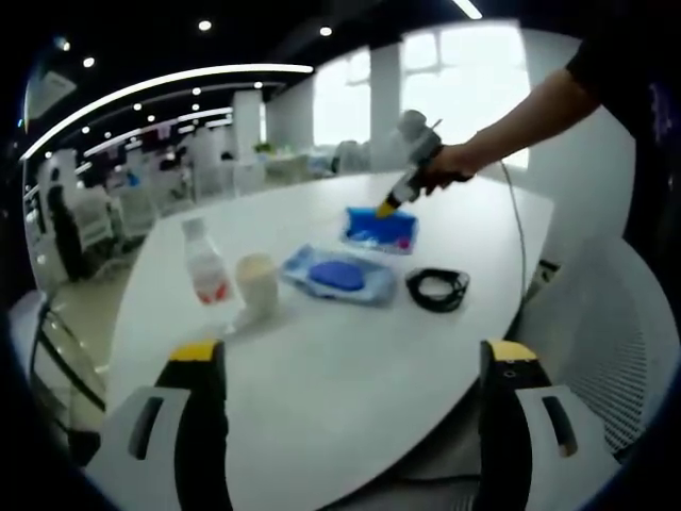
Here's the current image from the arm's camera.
How far away does point [261, 128] sit from the point where this was shot? I need it in m.
=> 5.04 metres
which one closer to camera, point [526, 157] or point [279, 94]?
=> Point [526, 157]
Find the depth of point [220, 275]. I need it in m.
=> 0.25 metres
How far into the scene is point [272, 89], counting from the camera? I need it in m.
=> 4.85 metres
Please verify whether the lens is less than 0.33 metres from point [328, 431]. Return a boolean.
=> True
